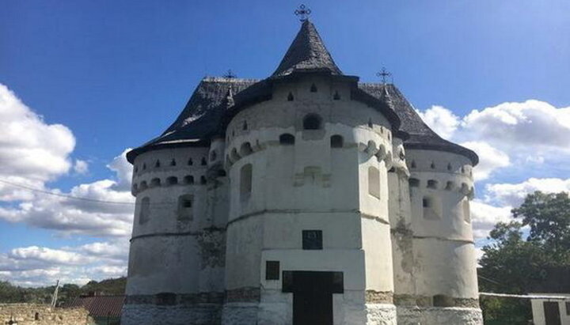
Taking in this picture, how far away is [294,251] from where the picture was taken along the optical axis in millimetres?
18594

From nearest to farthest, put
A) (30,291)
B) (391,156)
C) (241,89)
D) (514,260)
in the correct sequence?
(391,156) → (241,89) → (514,260) → (30,291)

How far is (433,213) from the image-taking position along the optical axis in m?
25.8

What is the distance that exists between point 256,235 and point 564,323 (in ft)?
84.9

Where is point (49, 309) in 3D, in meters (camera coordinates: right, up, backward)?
(-9.52, -5.95, -21.11)

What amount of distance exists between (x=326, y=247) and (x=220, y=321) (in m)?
7.79

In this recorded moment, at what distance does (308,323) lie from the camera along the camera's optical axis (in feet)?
59.1

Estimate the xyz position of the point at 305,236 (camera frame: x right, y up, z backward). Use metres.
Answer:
(0.73, -2.69, -18.84)

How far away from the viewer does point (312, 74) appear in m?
20.2

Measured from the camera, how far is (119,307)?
44.8 metres

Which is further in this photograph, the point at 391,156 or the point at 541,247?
the point at 541,247

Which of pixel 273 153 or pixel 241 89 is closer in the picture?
pixel 273 153

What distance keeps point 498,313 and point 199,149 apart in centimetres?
2768

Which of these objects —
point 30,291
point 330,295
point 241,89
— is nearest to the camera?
point 330,295

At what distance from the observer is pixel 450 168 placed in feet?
86.6

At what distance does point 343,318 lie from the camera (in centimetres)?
1778

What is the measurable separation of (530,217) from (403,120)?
26.2 meters

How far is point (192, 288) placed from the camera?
24.6m

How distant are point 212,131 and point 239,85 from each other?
6.85 meters

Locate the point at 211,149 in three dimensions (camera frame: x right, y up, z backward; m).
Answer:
(-3.58, 0.66, -25.50)

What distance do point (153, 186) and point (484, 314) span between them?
1081 inches

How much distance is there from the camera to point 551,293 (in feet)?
121
